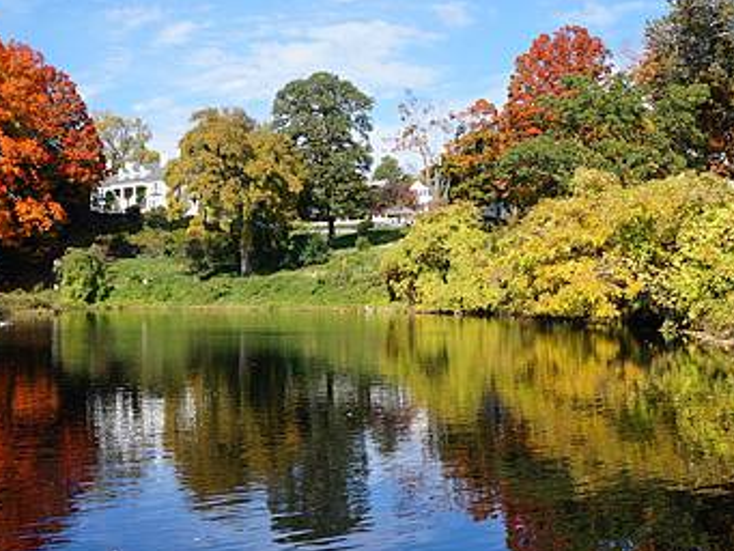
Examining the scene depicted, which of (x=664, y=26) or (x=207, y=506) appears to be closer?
(x=207, y=506)

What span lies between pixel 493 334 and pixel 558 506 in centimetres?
2189

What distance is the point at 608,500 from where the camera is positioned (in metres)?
10.1

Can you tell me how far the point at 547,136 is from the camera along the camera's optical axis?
45.7 m

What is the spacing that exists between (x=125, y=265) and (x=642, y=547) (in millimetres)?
48519

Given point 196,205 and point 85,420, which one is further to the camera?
point 196,205

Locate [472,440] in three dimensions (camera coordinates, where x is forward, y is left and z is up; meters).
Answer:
(13.50, -1.33, -2.08)

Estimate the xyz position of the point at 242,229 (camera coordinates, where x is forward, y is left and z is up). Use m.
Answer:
(53.37, 6.25, 2.32)

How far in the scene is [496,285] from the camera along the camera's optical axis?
39.3 m

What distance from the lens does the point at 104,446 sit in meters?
13.3

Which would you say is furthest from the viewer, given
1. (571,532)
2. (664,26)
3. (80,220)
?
(80,220)

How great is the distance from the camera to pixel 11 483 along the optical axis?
11.2m

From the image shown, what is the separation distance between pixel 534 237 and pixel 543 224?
1.65m

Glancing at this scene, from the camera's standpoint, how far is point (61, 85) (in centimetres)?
5641

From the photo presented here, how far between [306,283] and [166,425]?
117ft

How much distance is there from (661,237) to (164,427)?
1896 centimetres

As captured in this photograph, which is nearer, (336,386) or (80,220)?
(336,386)

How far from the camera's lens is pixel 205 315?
1723 inches

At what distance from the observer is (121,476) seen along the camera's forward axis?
1162 centimetres

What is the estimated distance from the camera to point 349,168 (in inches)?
2432

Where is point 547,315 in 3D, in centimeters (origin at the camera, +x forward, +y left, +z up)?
(3829, -649, -143)

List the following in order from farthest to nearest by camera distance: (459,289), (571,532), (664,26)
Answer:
(664,26)
(459,289)
(571,532)

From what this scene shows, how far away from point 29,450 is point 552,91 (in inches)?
1749
